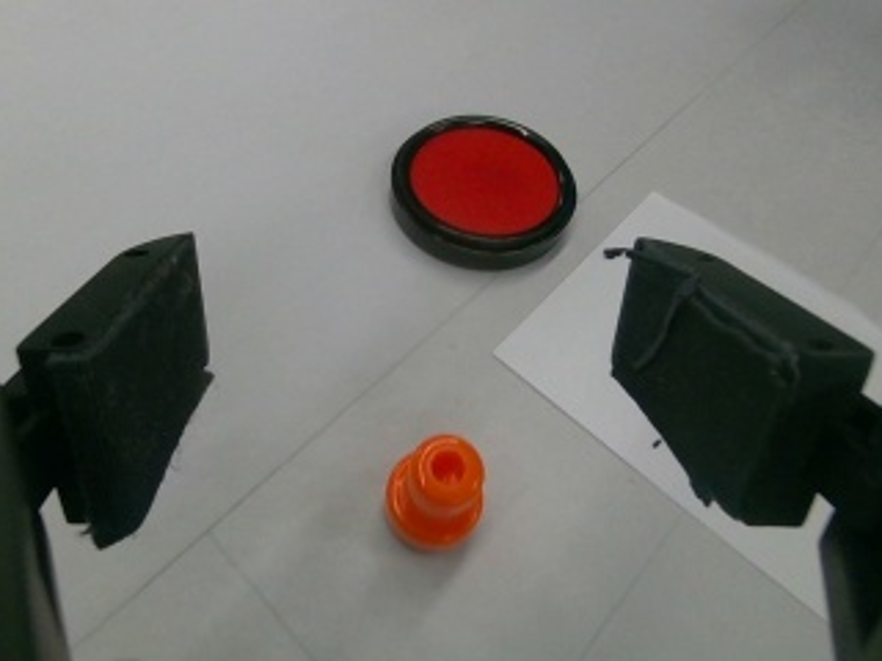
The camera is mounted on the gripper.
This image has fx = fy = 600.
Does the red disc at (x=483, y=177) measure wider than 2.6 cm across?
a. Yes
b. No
a

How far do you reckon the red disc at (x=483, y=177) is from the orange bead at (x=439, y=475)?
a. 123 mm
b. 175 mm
a

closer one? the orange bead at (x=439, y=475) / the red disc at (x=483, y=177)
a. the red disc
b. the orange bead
b

